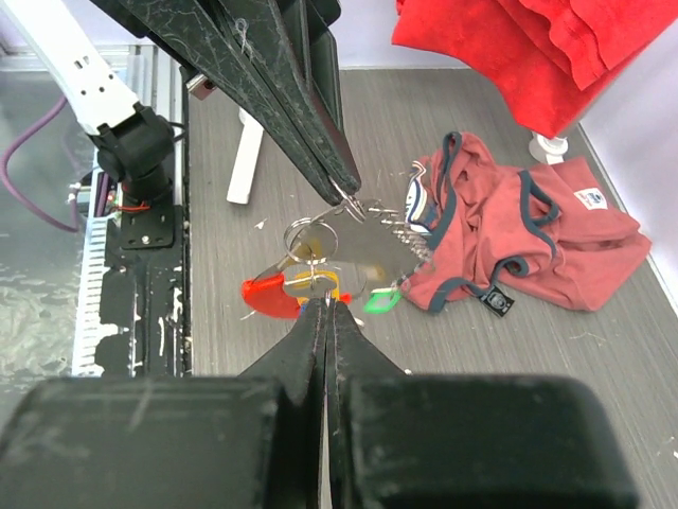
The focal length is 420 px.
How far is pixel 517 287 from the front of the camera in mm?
599

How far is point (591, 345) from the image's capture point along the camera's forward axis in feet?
1.90

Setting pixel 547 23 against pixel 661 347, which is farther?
pixel 661 347

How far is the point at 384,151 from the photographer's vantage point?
0.69 metres

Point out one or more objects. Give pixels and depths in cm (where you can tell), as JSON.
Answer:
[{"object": "green key", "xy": [380, 303]}, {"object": "yellow key", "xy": [319, 282], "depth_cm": 17.9}, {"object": "keyring", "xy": [315, 229]}]

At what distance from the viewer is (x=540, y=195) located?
0.63 metres

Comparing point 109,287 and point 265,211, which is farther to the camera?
point 265,211

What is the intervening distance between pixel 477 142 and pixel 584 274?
0.830 feet

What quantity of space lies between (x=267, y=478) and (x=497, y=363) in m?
0.57

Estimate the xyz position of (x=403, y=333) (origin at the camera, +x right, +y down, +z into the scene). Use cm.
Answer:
(9.3, 9.9, 55.5)

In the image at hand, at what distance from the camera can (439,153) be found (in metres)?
0.66

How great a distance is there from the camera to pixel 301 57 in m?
0.15

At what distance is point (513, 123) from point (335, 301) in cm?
74.3

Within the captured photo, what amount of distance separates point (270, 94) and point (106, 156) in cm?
42.6

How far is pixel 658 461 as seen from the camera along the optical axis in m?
0.52

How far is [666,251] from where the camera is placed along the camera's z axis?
0.65 metres

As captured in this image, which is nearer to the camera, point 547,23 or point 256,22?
point 256,22

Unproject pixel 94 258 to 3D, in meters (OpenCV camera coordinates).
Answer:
(-0.317, -0.001, 0.548)
